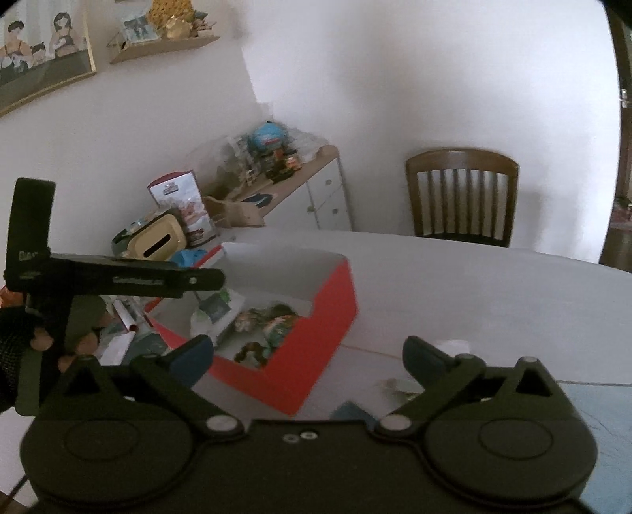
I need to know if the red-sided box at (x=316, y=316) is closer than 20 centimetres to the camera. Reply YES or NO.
NO
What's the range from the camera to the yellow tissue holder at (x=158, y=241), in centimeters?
The camera is 73.0 centimetres from the yellow tissue holder at (x=158, y=241).
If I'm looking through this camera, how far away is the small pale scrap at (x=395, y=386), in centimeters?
Looks like 31.9 centimetres.
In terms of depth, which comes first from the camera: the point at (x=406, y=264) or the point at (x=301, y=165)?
The point at (x=406, y=264).
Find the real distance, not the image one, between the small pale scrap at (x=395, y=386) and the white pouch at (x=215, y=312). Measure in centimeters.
Looks like 31.7 centimetres.
